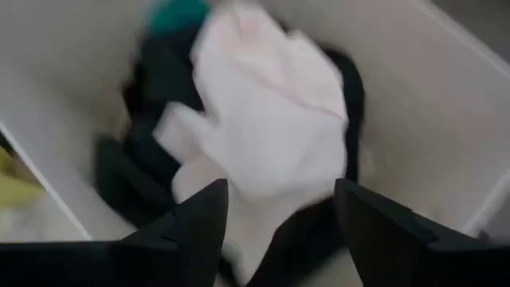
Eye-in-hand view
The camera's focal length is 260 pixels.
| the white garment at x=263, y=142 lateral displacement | Left: 6 millimetres. |
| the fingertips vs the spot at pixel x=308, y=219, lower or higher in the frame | Higher. |
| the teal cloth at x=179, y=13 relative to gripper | Left: 98 millimetres; up: 93 millimetres; forward: 230 millimetres. |
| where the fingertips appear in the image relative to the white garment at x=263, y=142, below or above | Below. |
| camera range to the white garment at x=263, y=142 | 193 millimetres. |
